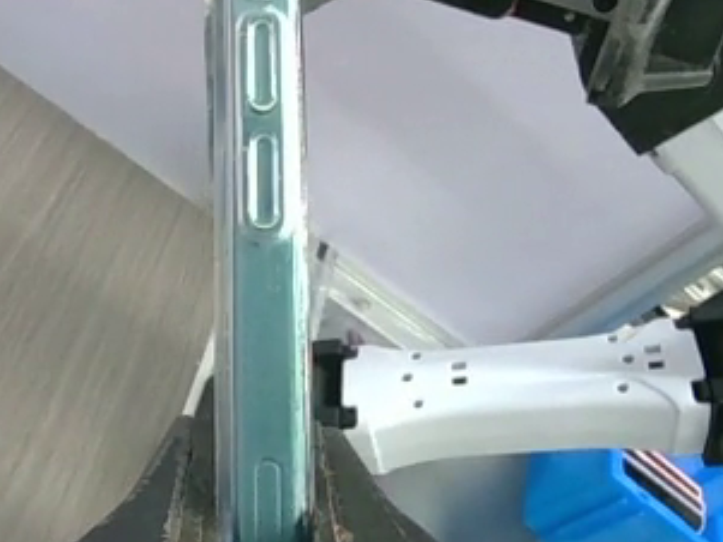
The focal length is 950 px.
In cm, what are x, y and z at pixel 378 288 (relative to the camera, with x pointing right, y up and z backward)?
(1.5, -1.7, -88.4)

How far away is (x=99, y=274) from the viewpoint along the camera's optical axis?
67.6cm

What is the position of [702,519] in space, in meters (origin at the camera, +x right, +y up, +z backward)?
(0.312, -0.229, -0.879)

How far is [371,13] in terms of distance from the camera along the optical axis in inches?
28.35

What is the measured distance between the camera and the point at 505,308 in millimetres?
888

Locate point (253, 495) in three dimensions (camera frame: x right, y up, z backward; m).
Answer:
(-0.012, -0.025, -0.102)

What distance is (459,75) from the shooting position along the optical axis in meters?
0.746

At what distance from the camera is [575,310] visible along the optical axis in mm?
875

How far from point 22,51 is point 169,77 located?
122 mm

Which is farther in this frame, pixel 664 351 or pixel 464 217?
pixel 464 217

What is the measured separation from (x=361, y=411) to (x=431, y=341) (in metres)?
0.383

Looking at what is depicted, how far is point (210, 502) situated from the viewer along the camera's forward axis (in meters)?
0.103

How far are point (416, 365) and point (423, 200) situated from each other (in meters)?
0.311

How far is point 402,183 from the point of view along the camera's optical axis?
0.821m

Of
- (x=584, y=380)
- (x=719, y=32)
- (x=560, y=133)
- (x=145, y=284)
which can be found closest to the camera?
(x=719, y=32)

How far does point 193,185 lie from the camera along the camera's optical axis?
0.827 meters

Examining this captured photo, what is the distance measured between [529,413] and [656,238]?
353 millimetres

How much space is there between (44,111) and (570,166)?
0.423 m

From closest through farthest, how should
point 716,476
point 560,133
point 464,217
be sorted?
point 560,133, point 464,217, point 716,476

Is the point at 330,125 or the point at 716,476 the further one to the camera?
the point at 716,476

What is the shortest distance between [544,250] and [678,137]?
0.460m

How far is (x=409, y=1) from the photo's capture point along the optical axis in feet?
2.330
